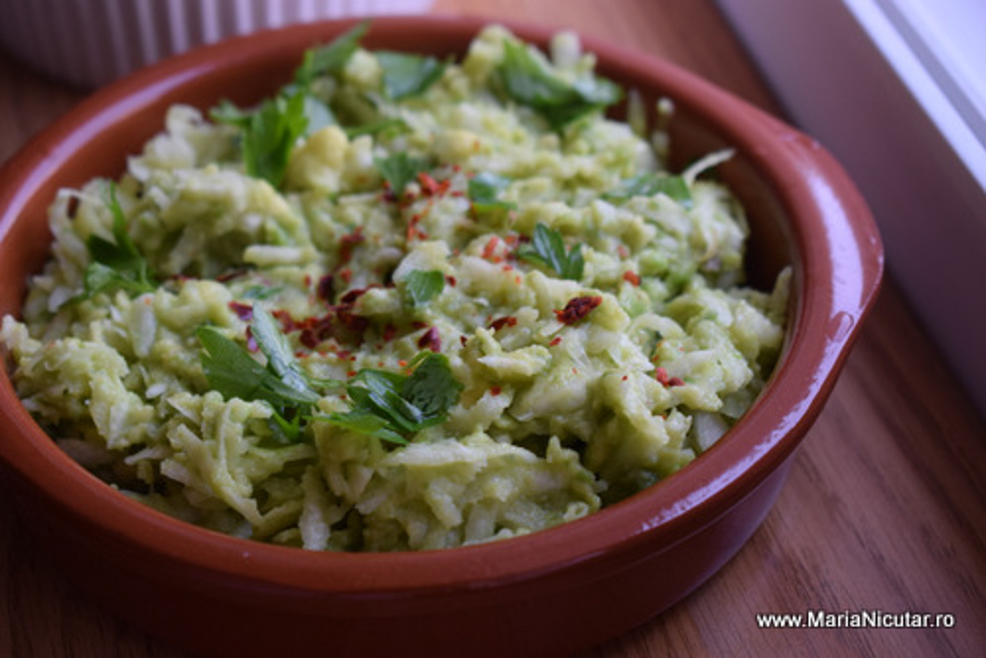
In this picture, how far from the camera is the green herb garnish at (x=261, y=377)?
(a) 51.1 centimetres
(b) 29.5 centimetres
b

